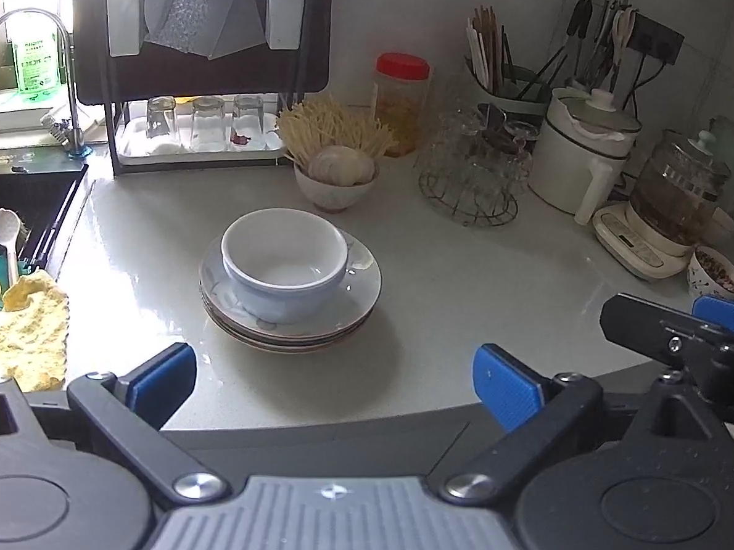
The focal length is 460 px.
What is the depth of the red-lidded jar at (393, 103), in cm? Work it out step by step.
Actual size ≈ 8.7 cm
Edge pixels: (372, 101), (422, 107)
Size in the image = sqrt((422 - 372)^2 + (107 - 101)^2) = 50 px
Depth = focal length * actual size / size in the image = 460 * 8.7 / 50 = 80.0 cm
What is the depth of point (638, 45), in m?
0.837
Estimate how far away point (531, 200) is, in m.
0.765
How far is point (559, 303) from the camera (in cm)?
56.8
